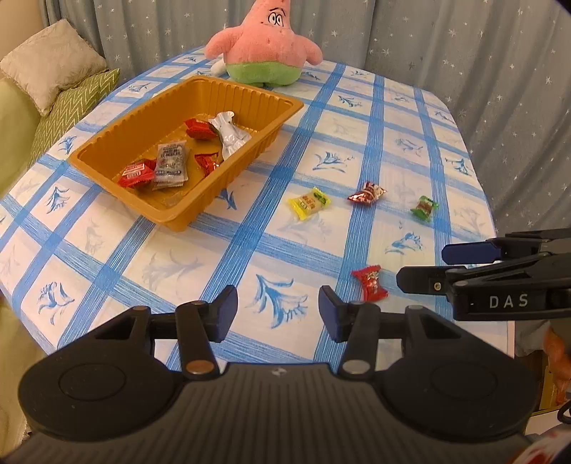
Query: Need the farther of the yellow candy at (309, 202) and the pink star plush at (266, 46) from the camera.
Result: pink star plush
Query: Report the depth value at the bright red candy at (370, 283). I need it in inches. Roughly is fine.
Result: 9
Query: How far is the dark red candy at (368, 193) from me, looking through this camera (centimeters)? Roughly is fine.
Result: 31
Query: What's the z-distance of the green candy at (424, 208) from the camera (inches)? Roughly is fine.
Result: 12
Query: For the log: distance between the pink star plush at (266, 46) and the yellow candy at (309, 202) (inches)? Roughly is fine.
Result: 13
